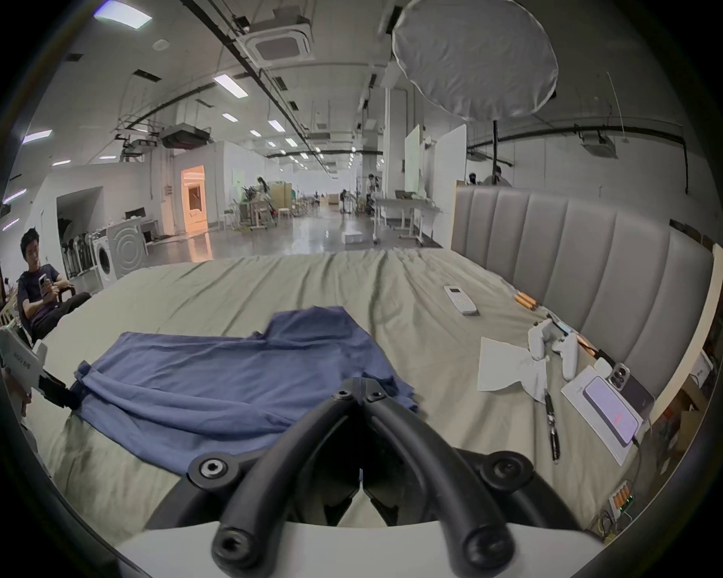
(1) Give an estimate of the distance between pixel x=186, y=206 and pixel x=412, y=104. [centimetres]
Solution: 784.6cm
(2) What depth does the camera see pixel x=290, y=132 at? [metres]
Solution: 5.991m
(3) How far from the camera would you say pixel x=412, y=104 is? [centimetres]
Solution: 446.3cm
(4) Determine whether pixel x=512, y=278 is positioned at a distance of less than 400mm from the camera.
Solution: no
